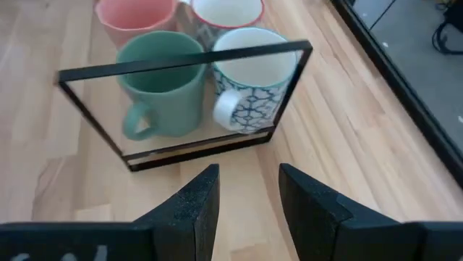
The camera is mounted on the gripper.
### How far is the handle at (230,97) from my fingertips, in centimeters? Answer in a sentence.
From the fingertips, the distance to the handle at (230,97) comes to 11.8cm.

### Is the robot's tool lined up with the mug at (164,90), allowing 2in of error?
no

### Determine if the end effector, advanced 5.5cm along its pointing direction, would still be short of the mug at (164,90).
yes

